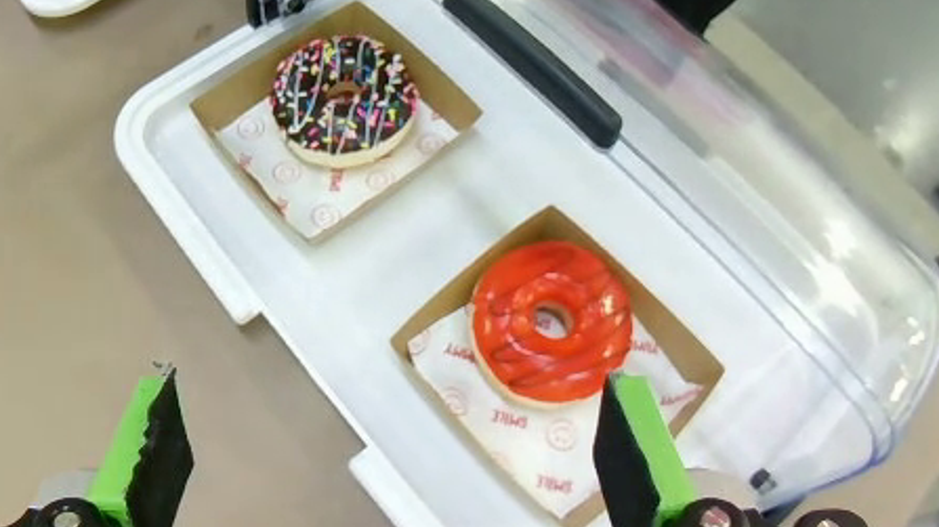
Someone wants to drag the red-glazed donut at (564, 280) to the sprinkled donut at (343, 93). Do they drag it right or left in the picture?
Left.

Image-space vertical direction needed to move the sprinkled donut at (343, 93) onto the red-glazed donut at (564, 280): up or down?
Down.

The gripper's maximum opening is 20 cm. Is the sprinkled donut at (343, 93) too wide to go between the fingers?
No.

